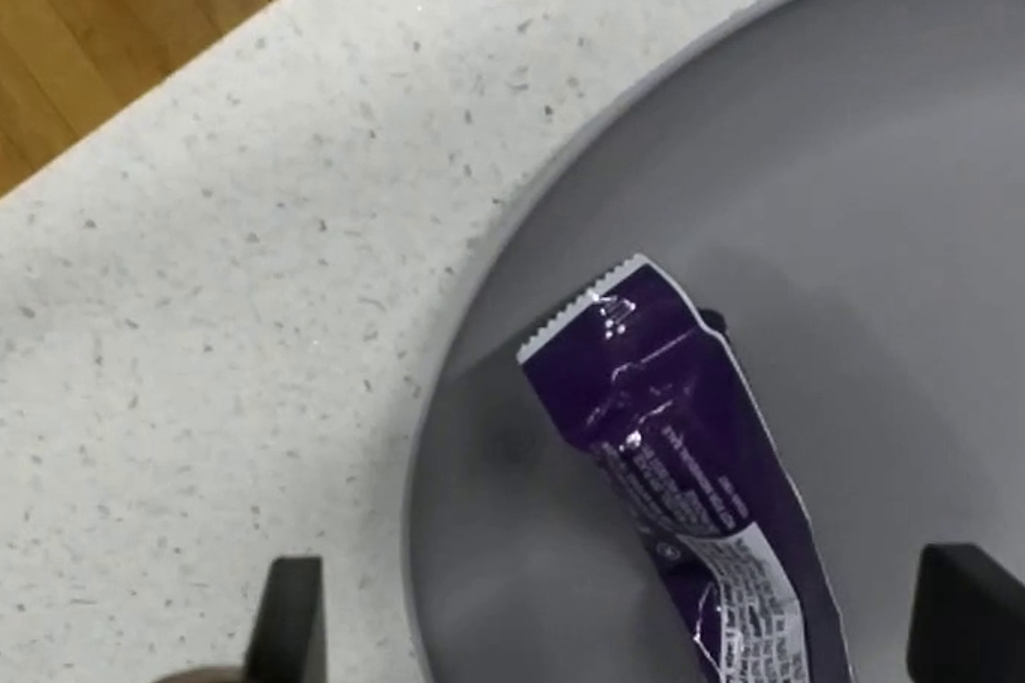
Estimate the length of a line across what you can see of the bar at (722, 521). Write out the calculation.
Physical span ≈ 3.6 cm
Edges: (648, 556), (794, 488)
Span in the image = √((794 − 648)² + (556 − 488)²) = 161 px
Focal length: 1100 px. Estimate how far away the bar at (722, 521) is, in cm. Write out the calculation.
Depth = focal length × physical span / span in the image = 1100 × 3.6 / 161 = 24.6 cm
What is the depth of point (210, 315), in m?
0.252
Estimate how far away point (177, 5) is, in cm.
102.6
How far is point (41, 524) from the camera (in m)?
0.276
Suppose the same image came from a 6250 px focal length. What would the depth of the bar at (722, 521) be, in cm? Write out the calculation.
Depth = focal length × physical span / span in the image = 6250 × 3.6 / 161 = 139.8 cm
